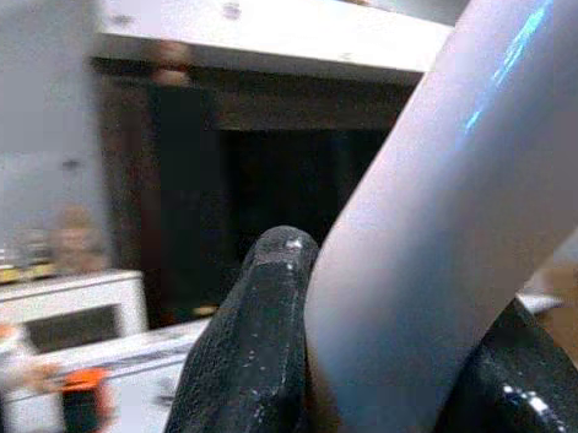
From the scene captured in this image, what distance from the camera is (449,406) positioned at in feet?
0.207

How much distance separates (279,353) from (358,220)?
0.063 feet

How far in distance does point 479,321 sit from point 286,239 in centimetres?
3.4

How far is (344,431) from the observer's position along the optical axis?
0.065 meters

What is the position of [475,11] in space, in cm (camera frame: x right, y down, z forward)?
(2.4, -2.6, 6.1)

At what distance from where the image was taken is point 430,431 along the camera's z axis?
64 mm

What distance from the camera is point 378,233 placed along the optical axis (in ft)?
0.198

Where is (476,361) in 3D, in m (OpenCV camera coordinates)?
(0.023, 0.018, 0.059)

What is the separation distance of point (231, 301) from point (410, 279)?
0.081 feet

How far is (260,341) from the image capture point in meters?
0.059

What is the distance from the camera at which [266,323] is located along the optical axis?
0.203ft

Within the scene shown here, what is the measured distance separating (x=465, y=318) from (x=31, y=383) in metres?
0.753

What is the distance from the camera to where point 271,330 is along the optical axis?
0.061 meters

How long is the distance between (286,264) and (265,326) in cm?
1.4

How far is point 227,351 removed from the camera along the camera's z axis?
5.9 centimetres

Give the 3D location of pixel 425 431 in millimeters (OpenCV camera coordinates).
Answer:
(18, 28, 64)

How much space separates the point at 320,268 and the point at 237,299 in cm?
1.2

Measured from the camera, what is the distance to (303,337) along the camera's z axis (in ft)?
0.208
